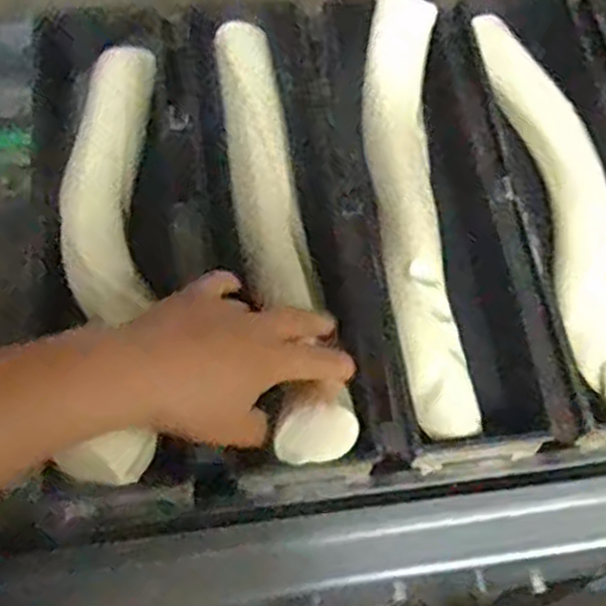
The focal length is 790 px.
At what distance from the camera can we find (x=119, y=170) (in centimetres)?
58.9

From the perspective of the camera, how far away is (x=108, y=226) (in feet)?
1.89

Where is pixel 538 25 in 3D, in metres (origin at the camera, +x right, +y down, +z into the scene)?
(0.194, -0.226, 0.660)

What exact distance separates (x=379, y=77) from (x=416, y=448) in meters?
0.30

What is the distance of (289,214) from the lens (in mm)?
567

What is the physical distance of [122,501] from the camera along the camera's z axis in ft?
1.51

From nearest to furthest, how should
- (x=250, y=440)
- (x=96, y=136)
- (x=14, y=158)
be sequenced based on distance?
(x=250, y=440) → (x=96, y=136) → (x=14, y=158)

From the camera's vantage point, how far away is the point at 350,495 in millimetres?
490

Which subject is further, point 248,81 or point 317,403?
point 248,81

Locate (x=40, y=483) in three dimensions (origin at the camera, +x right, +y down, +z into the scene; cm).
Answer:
(-14.5, 10.1, 44.1)

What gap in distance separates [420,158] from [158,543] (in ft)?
1.11

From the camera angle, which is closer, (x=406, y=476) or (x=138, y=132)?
(x=406, y=476)

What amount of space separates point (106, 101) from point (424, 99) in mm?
240

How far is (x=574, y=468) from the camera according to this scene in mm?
506

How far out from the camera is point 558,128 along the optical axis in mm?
611

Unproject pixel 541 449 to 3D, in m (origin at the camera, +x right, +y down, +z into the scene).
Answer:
(0.155, 0.095, 0.500)

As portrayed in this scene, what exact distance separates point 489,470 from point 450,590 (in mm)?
825

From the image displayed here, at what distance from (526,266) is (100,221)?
0.30 meters

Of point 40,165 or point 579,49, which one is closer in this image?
point 579,49

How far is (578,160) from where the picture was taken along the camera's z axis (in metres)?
0.60

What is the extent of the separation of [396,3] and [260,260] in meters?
0.24

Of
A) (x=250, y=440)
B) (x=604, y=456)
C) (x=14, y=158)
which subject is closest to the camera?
(x=250, y=440)

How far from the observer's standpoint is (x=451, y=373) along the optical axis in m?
0.51
